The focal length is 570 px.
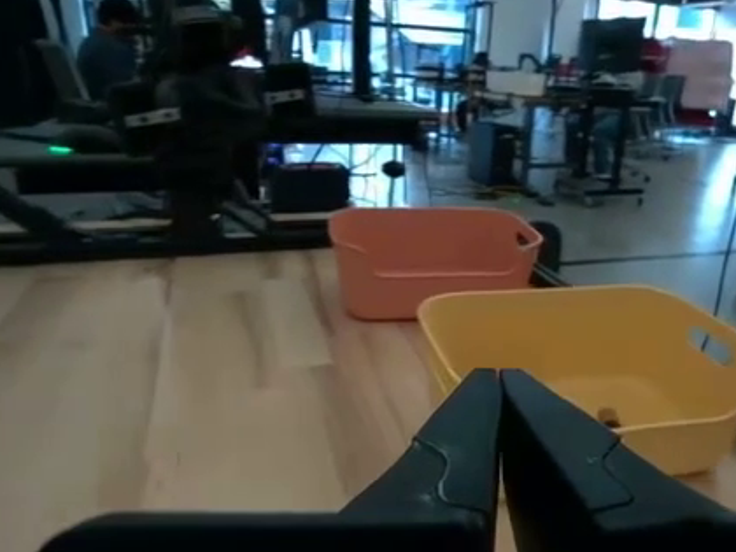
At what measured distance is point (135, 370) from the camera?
46.1 cm

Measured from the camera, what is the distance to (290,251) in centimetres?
74.2

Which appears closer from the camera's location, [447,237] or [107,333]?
[107,333]

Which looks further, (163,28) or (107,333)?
(163,28)

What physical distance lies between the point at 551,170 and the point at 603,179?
1.564 ft

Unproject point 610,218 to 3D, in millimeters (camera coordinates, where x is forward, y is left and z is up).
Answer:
(4159, -1852, 443)

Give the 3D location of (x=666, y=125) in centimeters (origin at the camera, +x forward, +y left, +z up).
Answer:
(522.9, -289.3, 146.5)

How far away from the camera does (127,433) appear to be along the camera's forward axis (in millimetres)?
385

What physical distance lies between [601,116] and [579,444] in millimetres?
5058

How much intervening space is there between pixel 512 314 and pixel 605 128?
4.730 m

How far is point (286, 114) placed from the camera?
60.0cm

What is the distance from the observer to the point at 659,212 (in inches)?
168.13

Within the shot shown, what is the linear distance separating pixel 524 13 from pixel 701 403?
5.261 m

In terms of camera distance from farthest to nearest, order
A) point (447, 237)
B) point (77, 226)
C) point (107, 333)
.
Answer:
1. point (77, 226)
2. point (447, 237)
3. point (107, 333)

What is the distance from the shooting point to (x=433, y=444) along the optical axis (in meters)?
0.072

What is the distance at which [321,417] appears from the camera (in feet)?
1.308

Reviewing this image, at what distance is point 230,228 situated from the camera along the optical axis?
754 millimetres

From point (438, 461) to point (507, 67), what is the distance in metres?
5.368

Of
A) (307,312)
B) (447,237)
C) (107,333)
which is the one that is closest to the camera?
(107,333)

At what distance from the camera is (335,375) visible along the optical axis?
1.486 feet

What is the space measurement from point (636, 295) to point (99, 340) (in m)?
0.447

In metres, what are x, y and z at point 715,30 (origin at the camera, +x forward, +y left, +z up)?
(4.645, -3.018, 2.139)

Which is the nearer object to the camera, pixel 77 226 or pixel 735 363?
pixel 735 363
